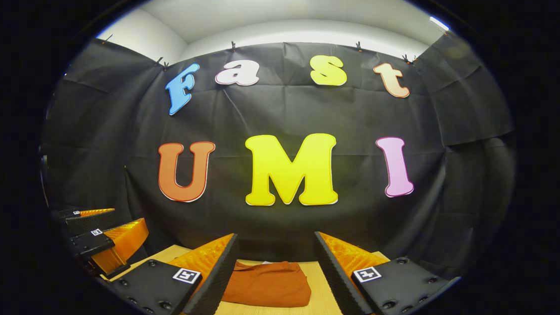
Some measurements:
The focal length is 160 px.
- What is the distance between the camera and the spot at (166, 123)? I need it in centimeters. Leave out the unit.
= 64
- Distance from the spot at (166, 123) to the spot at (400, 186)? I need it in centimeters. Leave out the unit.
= 115
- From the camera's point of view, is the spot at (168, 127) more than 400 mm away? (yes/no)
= Yes
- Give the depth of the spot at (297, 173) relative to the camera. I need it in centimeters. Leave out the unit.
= 59
